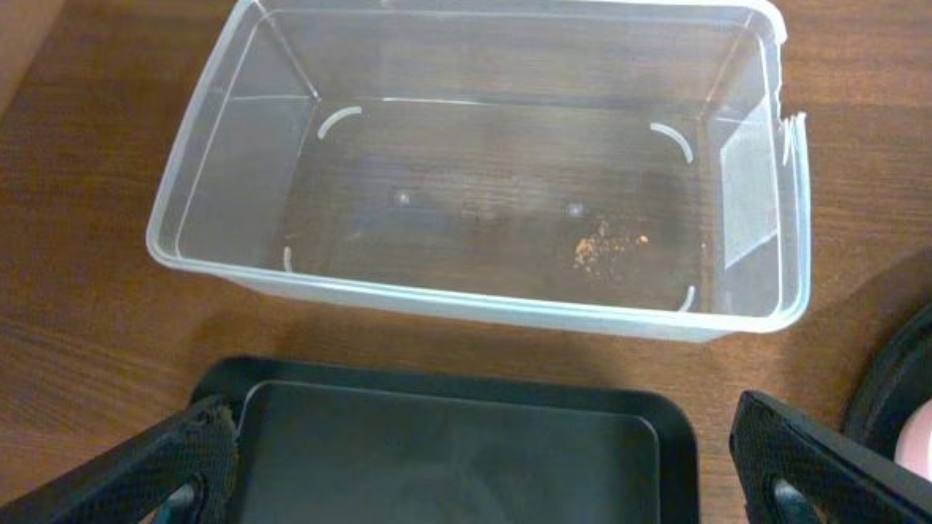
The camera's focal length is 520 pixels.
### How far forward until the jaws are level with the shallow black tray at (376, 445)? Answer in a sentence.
Ignoring sideways offset, the shallow black tray at (376, 445) is ahead of the fingertips along the gripper's axis by 14.6 cm.

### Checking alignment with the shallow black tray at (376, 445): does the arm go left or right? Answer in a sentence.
To bring the tool in line with the shallow black tray at (376, 445), nudge it left.

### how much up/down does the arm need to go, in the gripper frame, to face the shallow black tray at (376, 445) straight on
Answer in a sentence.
Measured in the wrist cam image, the shallow black tray at (376, 445)'s vertical distance from the end effector's aim line is 16.9 cm down.

